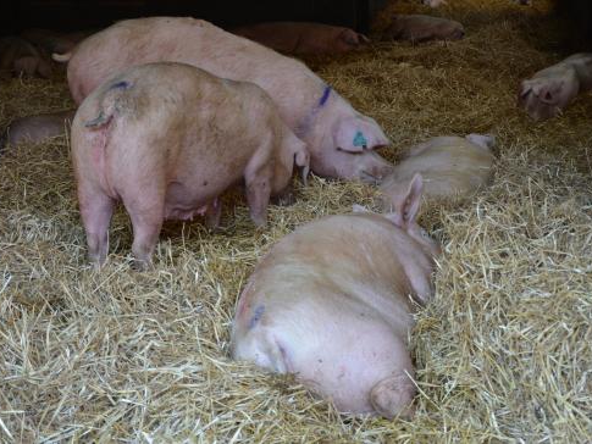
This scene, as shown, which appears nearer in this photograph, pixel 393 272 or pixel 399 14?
pixel 393 272

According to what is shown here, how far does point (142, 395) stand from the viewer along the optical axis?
132 inches

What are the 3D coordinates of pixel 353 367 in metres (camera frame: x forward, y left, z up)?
(3.28, -0.20, -0.51)

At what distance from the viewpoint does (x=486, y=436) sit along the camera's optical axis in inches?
121

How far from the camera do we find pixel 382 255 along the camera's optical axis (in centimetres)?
402

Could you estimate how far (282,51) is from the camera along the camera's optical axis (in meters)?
11.2

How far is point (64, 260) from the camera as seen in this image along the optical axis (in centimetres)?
469

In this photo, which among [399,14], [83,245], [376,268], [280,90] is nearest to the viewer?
[376,268]

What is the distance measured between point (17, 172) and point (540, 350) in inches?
150

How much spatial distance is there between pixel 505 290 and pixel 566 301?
0.29 m

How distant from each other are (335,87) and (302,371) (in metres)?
5.49

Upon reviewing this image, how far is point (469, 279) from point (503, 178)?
6.47 ft

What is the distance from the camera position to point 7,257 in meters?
4.69

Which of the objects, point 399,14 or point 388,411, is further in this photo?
point 399,14

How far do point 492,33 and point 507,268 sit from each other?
7.58 meters

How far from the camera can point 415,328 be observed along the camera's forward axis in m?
3.73

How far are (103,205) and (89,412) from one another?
4.95ft

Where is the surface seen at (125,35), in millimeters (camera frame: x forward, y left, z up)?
(6154, 1118, 1219)

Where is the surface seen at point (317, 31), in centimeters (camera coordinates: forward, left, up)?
(1128, -27, 230)

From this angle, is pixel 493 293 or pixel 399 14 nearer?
pixel 493 293

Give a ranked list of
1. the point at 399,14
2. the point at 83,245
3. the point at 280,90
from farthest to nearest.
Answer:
the point at 399,14 > the point at 280,90 > the point at 83,245

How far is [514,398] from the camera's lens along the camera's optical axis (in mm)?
3190

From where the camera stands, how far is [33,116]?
7022mm
